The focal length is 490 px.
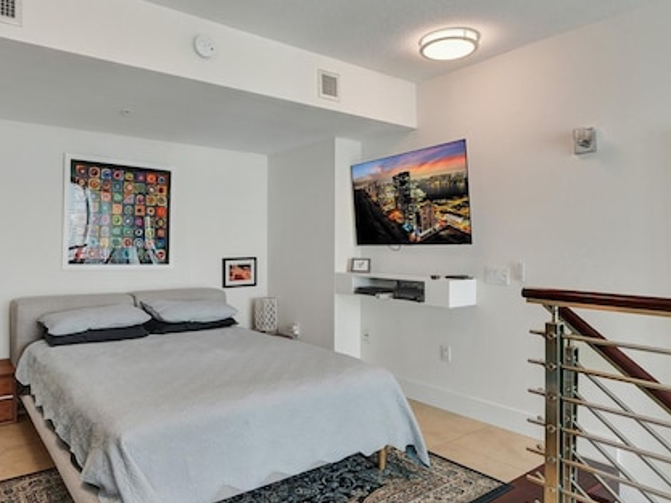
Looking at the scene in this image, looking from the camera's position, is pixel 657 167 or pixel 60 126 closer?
pixel 657 167

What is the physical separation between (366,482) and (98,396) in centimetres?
154

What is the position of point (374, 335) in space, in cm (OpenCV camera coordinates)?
(35, 78, 467)

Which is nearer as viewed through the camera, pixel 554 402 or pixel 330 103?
pixel 554 402

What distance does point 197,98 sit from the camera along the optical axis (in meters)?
3.25

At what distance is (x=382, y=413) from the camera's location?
285cm

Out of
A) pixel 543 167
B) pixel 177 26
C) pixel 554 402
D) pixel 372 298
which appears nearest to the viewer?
pixel 554 402

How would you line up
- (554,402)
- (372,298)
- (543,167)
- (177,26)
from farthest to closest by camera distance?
(372,298) > (543,167) > (177,26) > (554,402)

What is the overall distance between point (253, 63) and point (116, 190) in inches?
80.2

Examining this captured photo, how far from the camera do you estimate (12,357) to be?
3.74 metres

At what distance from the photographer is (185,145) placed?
482 cm

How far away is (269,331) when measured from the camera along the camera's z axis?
16.6 ft

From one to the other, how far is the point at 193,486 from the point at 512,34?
10.6ft

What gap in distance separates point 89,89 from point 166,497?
2.48 meters

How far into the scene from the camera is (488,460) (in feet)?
10.5

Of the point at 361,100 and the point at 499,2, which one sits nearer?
the point at 499,2

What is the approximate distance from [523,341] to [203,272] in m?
3.05

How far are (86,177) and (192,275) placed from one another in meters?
1.38

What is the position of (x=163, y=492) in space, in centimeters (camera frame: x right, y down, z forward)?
(-74, 103, 206)

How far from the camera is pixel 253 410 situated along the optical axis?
2.38 m

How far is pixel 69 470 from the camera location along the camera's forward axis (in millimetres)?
2280

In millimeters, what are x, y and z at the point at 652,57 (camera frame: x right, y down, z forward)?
(1807, -1124, 2957)

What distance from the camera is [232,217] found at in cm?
518
